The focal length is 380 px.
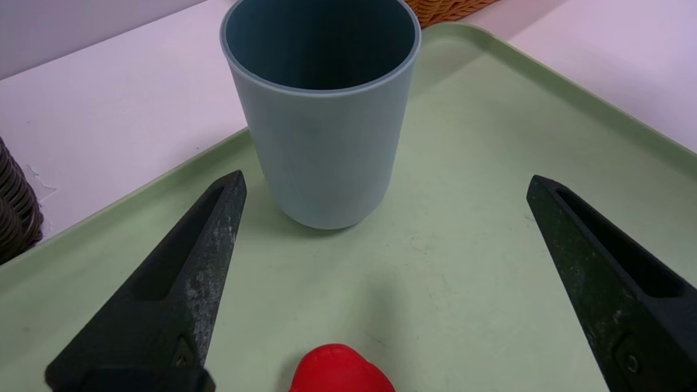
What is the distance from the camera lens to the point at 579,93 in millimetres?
264

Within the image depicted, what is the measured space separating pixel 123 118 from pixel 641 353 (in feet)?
0.968

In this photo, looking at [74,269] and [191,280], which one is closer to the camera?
[191,280]

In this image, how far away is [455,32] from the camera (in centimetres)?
30.6

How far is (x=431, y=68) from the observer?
11.49 inches

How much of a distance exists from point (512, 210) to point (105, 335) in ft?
0.680

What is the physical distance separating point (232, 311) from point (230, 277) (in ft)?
0.058

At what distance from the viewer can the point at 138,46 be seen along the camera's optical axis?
0.304 meters

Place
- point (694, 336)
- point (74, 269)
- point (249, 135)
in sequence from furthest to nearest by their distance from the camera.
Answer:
point (249, 135), point (74, 269), point (694, 336)

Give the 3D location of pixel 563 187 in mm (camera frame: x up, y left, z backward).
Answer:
(3, -63, -109)

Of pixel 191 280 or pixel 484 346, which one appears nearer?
pixel 191 280

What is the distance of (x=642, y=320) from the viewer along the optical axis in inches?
2.80

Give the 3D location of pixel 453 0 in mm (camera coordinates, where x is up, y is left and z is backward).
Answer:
(150, -81, -288)

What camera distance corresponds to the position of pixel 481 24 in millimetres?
330

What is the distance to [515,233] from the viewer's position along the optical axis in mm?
211

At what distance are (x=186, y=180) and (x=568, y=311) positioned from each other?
0.221 m

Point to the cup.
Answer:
(321,118)

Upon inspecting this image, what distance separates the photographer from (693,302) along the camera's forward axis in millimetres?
71
